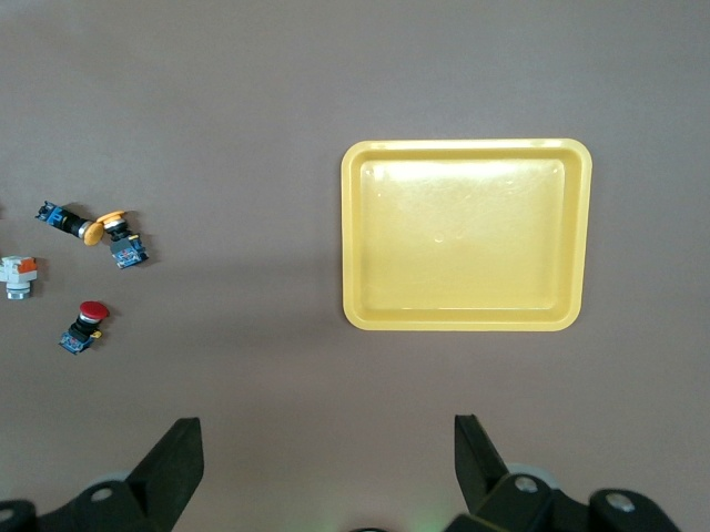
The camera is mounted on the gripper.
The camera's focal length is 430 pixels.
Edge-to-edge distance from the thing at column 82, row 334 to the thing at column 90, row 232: 89 millimeters
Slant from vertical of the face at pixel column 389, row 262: 90 degrees
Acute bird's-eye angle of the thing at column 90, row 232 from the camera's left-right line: 29 degrees
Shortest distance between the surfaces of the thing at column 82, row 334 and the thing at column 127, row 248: 76 millimeters
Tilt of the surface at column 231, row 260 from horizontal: 0 degrees
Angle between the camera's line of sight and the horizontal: 80 degrees
